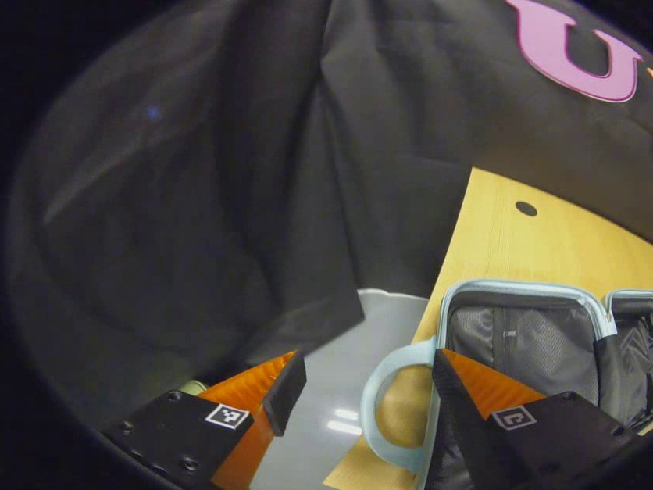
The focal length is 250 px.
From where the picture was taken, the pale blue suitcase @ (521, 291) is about 0.206 m away.
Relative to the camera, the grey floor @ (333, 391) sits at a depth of 0.725 m.
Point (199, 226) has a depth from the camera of 0.420 m.
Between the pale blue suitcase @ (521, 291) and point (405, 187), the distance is 0.512 m.
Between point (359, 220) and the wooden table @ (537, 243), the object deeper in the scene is point (359, 220).
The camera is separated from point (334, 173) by 0.663 m.
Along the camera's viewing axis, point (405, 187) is 0.658 m out.
